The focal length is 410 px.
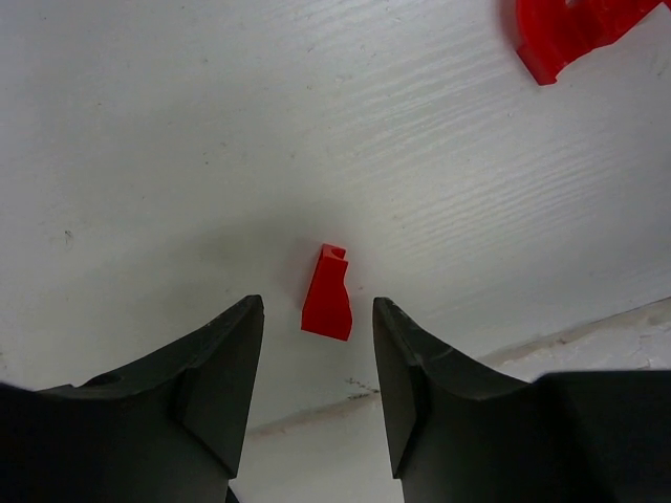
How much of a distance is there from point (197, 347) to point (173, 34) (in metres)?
0.107

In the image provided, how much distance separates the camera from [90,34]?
5.33 inches

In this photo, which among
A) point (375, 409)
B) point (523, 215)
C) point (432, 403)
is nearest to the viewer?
point (432, 403)

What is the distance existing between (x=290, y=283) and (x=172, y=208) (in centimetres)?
5.4

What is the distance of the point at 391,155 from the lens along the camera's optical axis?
152mm

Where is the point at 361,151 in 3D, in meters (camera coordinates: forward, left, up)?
(0.151, -0.009, 0.039)

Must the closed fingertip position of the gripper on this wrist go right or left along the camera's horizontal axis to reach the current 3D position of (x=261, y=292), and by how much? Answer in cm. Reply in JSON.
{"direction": "left", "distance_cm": 2.5}

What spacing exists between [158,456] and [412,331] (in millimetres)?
64

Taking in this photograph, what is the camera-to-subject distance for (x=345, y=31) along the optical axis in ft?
0.452

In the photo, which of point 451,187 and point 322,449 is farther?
point 322,449

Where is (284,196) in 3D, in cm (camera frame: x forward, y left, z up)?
(15.6, 2.0, 2.3)

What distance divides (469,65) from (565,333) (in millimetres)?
120

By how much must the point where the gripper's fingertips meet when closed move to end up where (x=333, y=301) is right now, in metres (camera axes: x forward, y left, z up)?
(0.007, -0.004, -0.001)

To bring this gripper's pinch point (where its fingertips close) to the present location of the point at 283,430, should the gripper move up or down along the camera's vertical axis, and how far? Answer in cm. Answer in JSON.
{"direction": "down", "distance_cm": 6.5}

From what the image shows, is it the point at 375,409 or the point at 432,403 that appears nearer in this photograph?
the point at 432,403

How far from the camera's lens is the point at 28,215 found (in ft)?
0.507

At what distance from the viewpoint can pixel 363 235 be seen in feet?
0.530

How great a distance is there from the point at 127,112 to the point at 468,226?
133 millimetres

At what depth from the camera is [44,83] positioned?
14.0 cm

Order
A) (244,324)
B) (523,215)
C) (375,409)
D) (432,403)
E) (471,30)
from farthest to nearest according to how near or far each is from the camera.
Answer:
(375,409), (523,215), (471,30), (244,324), (432,403)

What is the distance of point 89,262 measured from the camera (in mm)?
161

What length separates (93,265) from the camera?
16.2 cm

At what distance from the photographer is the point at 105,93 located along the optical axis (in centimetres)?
14.1

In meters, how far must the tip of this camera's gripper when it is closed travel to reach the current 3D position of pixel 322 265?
0.014

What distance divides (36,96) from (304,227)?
10.4 cm

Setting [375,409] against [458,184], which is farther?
[375,409]

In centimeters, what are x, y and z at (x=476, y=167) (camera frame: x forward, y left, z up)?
(15.4, -5.2, 3.4)
